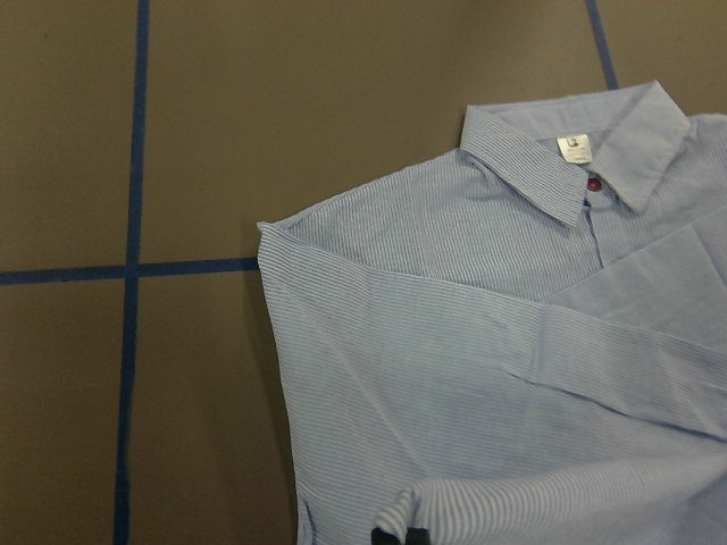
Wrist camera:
the spot at pixel [638, 301] to the spot at pixel [646, 511] dist (centimetres): 17.0
closer to camera (the spot at pixel [646, 511] vs the spot at pixel [626, 152]): spot at pixel [646, 511]
nearer the camera, the spot at pixel [512, 436] or the spot at pixel [211, 44]: spot at pixel [512, 436]
